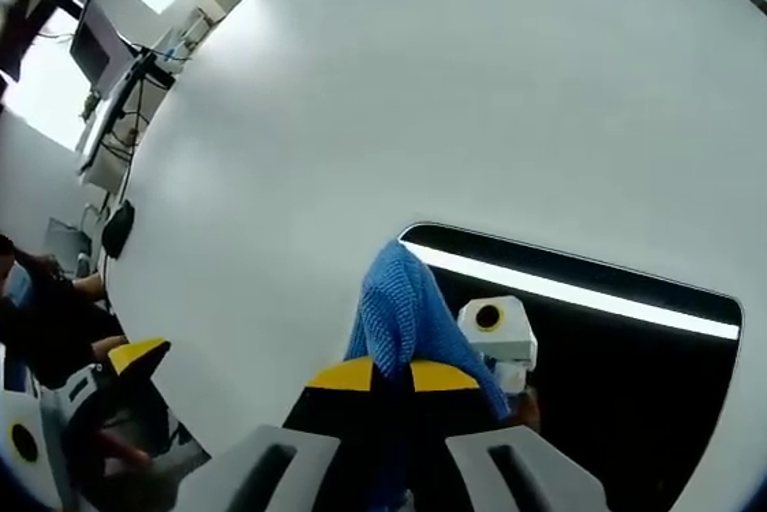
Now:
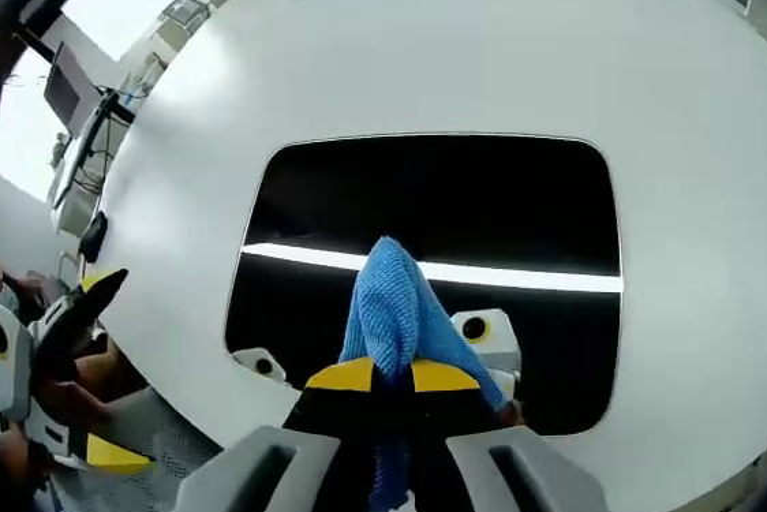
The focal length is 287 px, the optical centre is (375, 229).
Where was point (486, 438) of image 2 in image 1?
on the gripper
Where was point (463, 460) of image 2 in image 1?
on the gripper
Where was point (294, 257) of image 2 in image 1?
hidden
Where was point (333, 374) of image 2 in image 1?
on the gripper
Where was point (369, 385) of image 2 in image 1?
on the gripper
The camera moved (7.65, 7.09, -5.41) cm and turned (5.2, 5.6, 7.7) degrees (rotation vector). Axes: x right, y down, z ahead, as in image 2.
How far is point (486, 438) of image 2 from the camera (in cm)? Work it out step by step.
Match in image 1: it moves with the camera, so can't triangulate
Depth ~ 5.5 cm
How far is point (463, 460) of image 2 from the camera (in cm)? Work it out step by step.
Match in image 1: it moves with the camera, so can't triangulate
Depth ~ 4.8 cm
